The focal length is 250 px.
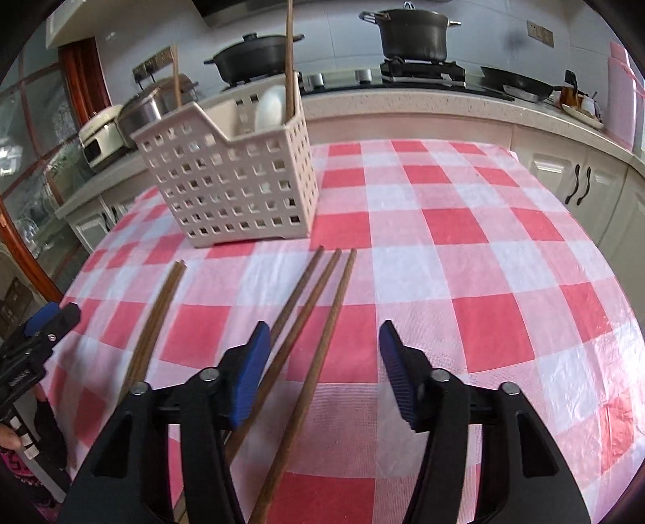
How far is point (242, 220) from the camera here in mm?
224

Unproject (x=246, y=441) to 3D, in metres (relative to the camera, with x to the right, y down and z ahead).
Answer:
(-0.045, 0.103, 0.114)

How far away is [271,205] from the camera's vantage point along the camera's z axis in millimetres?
211

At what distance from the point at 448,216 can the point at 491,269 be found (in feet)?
0.254

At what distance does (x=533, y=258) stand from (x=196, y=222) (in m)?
0.331

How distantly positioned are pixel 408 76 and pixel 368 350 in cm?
65.0

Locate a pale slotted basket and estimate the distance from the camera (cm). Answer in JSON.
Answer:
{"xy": [234, 190], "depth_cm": 19.9}

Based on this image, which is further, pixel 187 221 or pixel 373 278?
pixel 187 221

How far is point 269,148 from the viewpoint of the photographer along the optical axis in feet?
0.554

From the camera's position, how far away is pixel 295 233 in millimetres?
231

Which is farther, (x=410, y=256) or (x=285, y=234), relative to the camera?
(x=285, y=234)

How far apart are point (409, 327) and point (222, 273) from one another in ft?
0.553

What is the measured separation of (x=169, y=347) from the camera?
169 millimetres

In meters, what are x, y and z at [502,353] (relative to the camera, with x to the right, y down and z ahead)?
(0.116, 0.057, 0.124)

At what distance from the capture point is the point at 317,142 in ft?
1.418

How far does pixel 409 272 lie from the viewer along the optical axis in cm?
18.6

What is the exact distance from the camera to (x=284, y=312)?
17.8 cm

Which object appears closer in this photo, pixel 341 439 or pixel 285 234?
pixel 341 439
